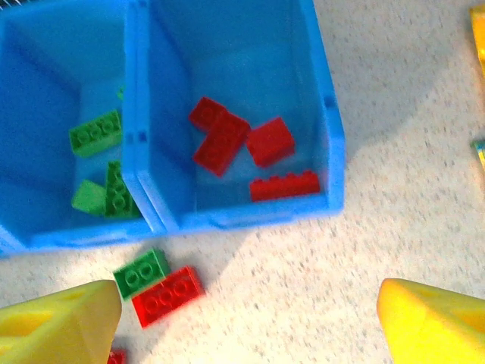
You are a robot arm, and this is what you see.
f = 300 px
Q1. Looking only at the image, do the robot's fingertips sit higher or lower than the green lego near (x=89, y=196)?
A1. The robot's fingertips are lower in the image.

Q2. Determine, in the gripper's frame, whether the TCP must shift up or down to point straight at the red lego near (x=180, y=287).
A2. In the gripper's frame, pointing straight at the red lego near (x=180, y=287) requires the gripper to move down.

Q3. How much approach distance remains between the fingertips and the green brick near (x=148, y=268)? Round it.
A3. Moving straight along its axis, the tool tip reaches the level of the green brick near (x=148, y=268) after 16cm.

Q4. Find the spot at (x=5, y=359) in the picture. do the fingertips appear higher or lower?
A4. The fingertips are higher in the picture.

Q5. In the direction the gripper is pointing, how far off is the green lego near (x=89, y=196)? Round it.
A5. Along the gripper's pointing direction, the green lego near (x=89, y=196) lies ahead of the fingertips by 21cm.

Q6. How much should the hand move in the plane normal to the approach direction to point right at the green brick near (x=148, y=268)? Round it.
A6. The sideways and vertical offset from the gripper's axis to the green brick near (x=148, y=268) is 10cm left and 13cm down.

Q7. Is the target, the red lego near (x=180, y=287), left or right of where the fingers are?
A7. For alignment with the red lego near (x=180, y=287), the direction of travel is left.

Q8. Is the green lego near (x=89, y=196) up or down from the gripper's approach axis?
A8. In the gripper frame, pointing straight at the green lego near (x=89, y=196) requires the gripper to move down.

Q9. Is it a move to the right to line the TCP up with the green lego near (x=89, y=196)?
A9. nope

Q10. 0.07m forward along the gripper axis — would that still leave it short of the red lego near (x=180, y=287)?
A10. yep

